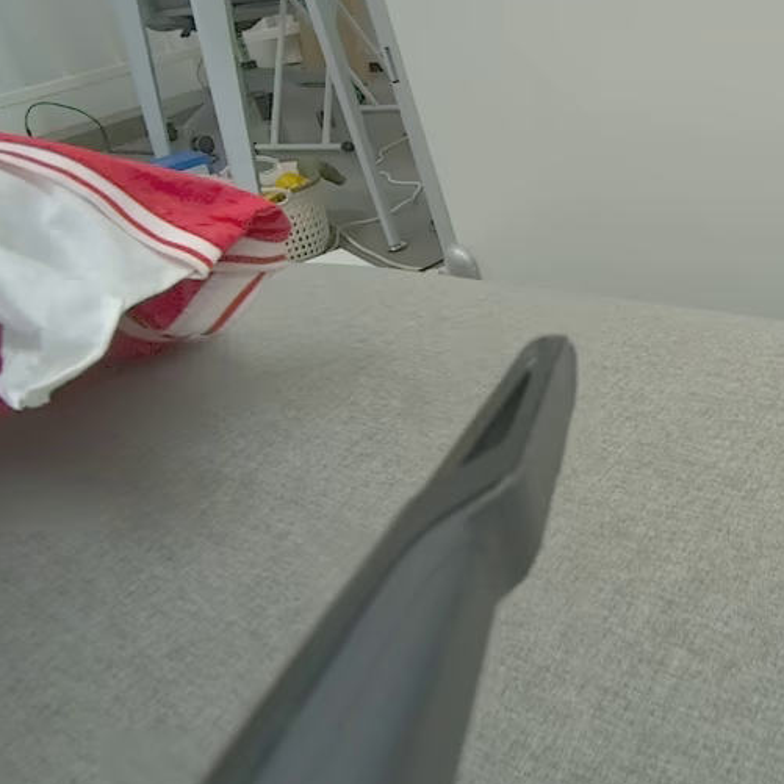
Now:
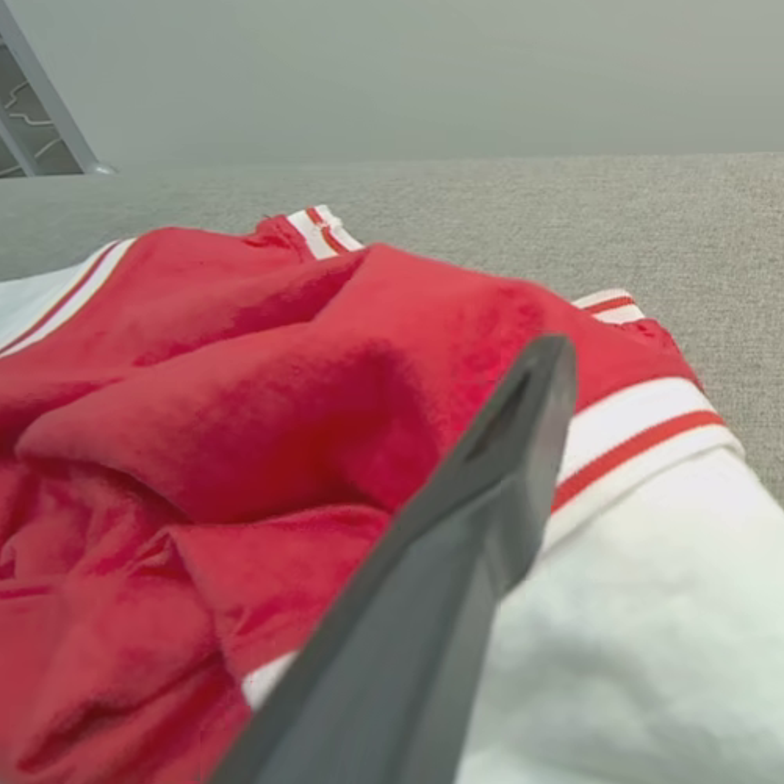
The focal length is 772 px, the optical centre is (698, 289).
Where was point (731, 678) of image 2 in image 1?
out of view
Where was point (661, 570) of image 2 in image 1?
out of view
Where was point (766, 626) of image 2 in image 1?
out of view
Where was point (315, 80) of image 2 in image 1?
[664, 200]
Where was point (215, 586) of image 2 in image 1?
out of view
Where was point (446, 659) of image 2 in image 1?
on the gripper
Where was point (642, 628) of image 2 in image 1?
out of view
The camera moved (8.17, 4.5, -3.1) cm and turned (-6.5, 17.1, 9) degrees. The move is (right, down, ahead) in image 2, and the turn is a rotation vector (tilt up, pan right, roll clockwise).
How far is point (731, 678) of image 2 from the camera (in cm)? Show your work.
Match in image 1: out of view, so can't triangulate
Depth by eye ≈ 11.4 cm
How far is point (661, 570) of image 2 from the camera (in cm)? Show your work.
Match in image 1: out of view, so can't triangulate
Depth by eye ≈ 12.3 cm
